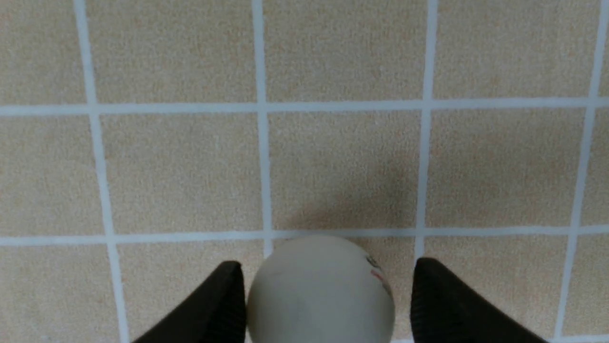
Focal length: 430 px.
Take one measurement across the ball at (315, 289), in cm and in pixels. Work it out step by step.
Real size ≈ 3.7 cm
Edge pixels: (250, 289), (390, 289)
Apparent size = 390 - 250 = 140 px
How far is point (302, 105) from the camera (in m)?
0.130
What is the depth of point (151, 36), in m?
0.123
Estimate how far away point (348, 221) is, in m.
0.139
